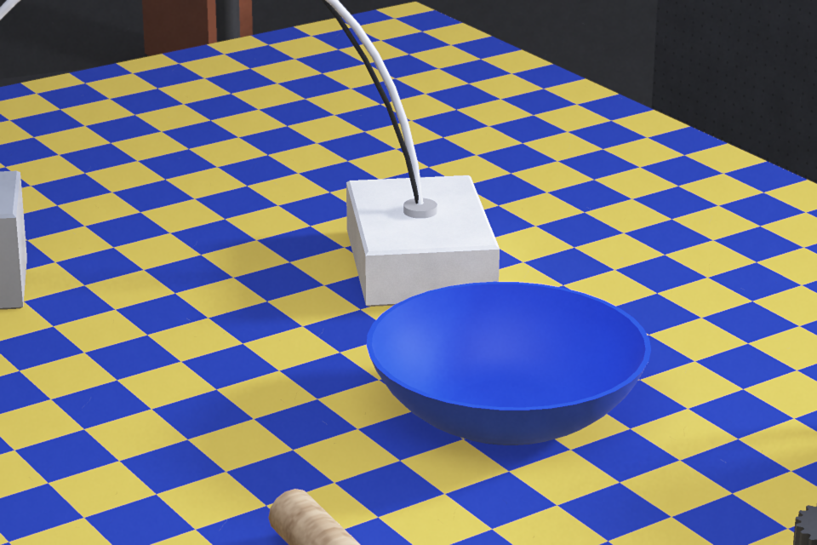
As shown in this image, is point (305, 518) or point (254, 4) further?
point (254, 4)

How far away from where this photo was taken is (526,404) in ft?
3.958

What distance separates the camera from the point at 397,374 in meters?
1.203

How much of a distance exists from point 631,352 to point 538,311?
7.5 cm

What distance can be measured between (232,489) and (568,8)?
3.186 metres

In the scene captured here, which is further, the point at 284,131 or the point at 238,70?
the point at 238,70

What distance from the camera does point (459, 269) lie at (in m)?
1.323

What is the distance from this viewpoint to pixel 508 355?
4.089ft

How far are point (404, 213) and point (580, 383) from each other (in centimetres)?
20.2

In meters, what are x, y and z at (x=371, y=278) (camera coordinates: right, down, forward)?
(-0.023, 0.003, 1.318)

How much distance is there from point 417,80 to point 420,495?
0.633 m

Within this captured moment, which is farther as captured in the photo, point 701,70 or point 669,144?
point 701,70

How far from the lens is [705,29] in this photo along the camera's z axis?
10.529 ft

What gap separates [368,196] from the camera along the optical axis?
1.390 meters

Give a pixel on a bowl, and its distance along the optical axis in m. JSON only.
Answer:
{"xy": [508, 359], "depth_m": 1.245}

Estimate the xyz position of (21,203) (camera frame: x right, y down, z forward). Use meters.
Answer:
(-0.244, -0.044, 1.358)

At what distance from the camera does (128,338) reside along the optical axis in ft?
4.222

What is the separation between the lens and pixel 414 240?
1327mm
